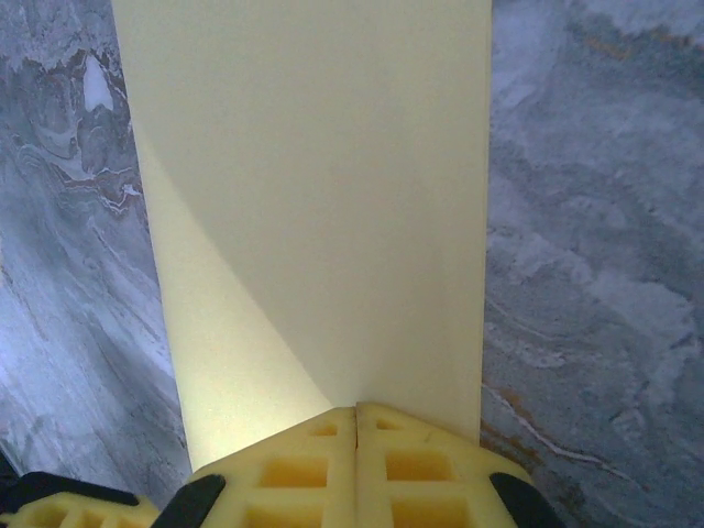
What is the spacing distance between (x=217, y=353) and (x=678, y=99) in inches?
4.65

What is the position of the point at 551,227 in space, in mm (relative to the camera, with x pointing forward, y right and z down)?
(63, 29, -5)

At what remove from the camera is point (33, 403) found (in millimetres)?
291

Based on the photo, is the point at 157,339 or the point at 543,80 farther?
the point at 157,339

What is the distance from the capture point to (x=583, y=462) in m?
0.066

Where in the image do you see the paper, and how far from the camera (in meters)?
[319, 198], 0.088 meters

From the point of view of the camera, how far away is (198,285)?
0.408ft

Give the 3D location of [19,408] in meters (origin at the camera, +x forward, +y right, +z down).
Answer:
(0.322, -0.253, 0.109)

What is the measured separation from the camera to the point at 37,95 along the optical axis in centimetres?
17.6

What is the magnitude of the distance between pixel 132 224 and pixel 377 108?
4.21 inches

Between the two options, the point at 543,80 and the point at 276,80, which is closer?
the point at 543,80

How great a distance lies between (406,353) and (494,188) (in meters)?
0.035

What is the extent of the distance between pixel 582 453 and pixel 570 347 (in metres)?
0.017

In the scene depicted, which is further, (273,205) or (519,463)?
(273,205)

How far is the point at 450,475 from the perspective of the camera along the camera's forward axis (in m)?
0.068

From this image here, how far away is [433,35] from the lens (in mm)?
67

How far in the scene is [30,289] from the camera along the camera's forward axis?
0.241 metres

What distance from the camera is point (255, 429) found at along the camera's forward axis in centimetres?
12.1
